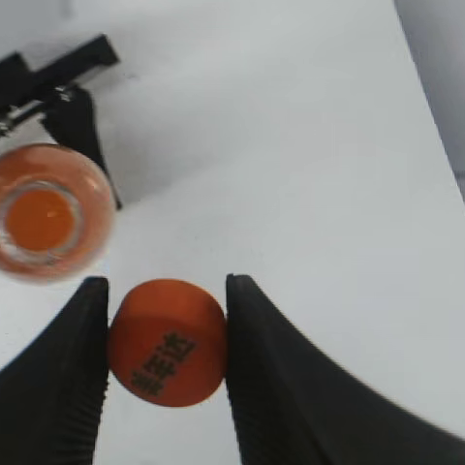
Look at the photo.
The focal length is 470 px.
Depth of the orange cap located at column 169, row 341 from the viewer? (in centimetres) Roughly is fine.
11
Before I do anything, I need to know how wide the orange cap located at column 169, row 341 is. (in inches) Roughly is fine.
1
